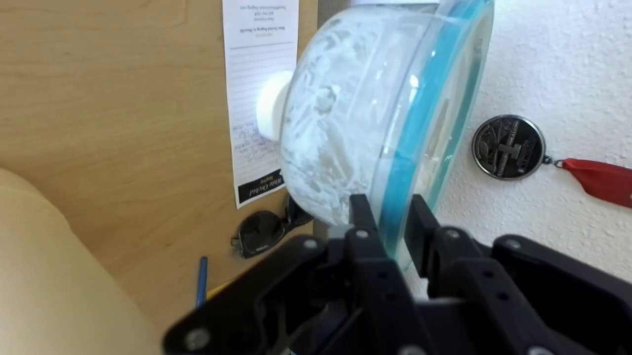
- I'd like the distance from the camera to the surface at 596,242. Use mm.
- 390 mm
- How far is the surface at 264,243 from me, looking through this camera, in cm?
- 43.4 cm
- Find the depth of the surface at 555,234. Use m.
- 0.416 m
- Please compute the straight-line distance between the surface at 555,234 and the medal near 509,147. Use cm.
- 11.5 cm
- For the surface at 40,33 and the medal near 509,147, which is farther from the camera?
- The medal near 509,147
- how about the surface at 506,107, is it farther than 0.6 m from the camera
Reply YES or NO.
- NO
